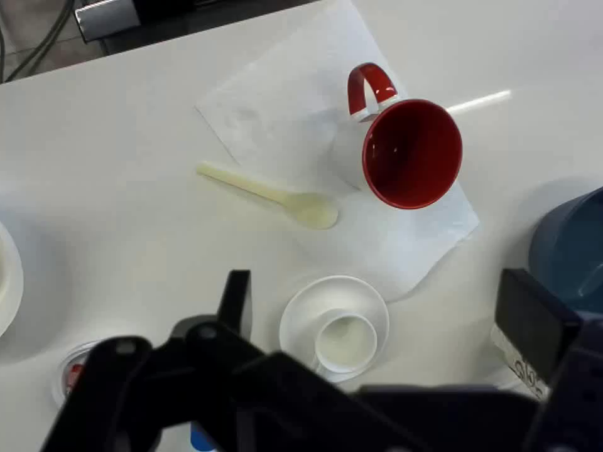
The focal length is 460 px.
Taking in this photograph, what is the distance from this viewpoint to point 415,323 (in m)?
0.527

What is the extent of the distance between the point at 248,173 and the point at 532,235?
1.097 feet

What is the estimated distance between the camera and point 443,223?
0.507 metres

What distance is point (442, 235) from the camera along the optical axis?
51.0cm

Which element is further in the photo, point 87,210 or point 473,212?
point 473,212

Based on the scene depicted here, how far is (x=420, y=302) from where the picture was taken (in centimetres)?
52.3

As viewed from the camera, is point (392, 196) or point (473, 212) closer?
point (392, 196)

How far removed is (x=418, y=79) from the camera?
1.535 ft

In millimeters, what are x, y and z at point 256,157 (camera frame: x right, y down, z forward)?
(-44, -67, 451)

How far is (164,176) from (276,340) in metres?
0.209

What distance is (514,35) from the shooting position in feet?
1.576

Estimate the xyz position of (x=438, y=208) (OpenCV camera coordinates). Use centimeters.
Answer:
(14.7, -1.9, 50.2)

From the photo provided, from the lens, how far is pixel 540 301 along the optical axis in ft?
0.447

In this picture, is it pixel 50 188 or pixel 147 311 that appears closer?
pixel 50 188

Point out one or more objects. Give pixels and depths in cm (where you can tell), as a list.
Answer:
- shallow white bowl (5,276): 38.4 cm
- packet dish (72,371)
- white teacup (347,362): 49.4 cm
- patterned cup (524,371)
- blue cylinder (201,437)

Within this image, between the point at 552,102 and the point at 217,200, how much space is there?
0.374 metres

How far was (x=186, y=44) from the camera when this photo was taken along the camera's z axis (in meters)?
0.415

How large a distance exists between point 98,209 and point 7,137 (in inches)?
3.80
